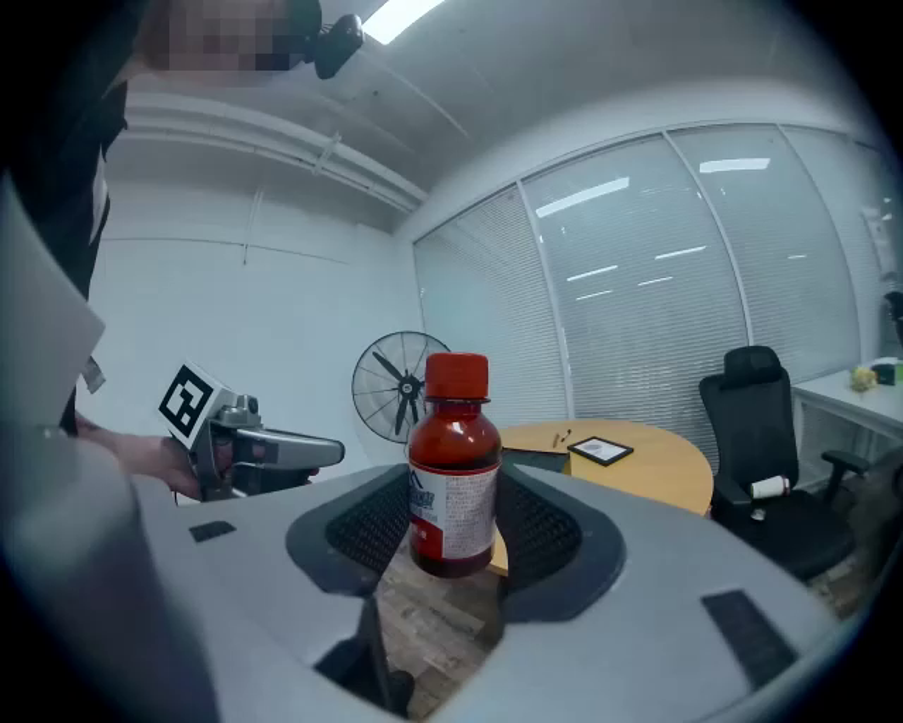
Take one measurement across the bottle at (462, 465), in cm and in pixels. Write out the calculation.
Real size ≈ 4.4 cm
Edge pixels: (409, 465), (500, 465)
Size in pixels = 500 − 409 = 91 px
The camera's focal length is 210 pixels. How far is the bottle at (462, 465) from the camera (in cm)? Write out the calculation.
Depth = focal length × real size / size in pixels = 210 × 4.4 / 91 = 10.2 cm
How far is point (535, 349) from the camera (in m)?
1.30
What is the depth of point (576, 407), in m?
1.17
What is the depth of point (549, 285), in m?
1.21
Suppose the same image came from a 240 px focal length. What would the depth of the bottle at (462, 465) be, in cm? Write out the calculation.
Depth = focal length × real size / size in pixels = 240 × 4.4 / 91 = 11.6 cm
